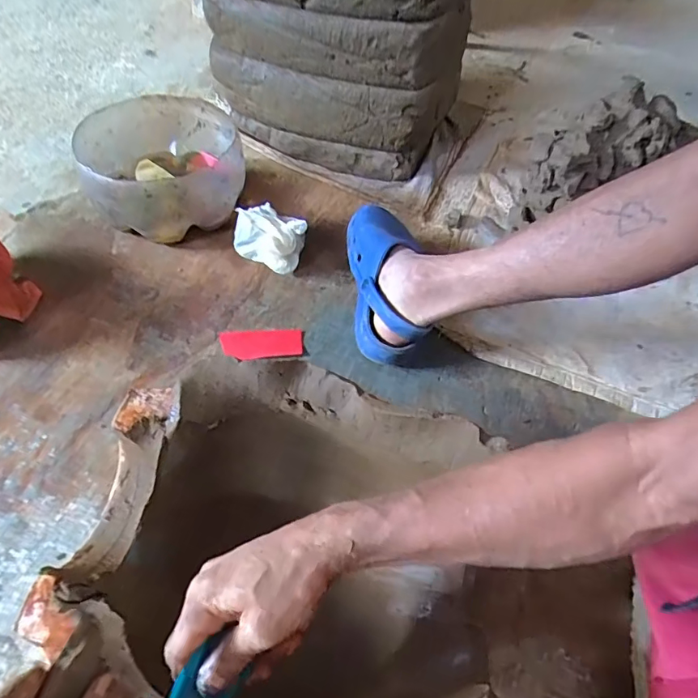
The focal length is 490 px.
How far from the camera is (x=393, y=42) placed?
74.5 centimetres

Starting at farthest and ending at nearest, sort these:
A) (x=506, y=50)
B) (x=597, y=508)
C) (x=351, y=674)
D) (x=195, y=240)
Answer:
1. (x=506, y=50)
2. (x=195, y=240)
3. (x=351, y=674)
4. (x=597, y=508)

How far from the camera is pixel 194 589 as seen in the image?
0.330 m

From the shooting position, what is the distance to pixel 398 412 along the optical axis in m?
0.419

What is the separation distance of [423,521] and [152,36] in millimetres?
1426

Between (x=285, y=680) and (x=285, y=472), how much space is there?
18.0 cm

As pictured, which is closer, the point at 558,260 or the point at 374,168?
the point at 558,260

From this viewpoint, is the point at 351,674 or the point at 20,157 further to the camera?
the point at 20,157

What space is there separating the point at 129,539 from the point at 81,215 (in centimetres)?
61.2

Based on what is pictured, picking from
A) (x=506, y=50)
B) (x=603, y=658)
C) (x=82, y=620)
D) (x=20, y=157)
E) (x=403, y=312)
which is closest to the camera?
(x=82, y=620)

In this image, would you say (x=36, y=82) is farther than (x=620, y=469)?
Yes

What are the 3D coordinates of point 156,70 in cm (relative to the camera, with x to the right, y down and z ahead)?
(-45.7, -66.2, 116.5)

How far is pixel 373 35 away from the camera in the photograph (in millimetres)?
739

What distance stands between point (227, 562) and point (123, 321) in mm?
461

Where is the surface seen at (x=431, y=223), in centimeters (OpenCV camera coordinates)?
(14.3, -21.6, 84.6)

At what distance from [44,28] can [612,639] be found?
5.440ft

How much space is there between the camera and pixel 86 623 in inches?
11.61

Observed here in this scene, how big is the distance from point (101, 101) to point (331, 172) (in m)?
0.552

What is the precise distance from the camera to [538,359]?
2.229ft

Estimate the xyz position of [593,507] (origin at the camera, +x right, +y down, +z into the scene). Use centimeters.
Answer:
(16.2, 10.5, 32.4)

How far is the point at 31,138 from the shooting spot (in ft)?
3.098

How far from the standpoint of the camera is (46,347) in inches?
25.74

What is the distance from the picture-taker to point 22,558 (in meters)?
0.503
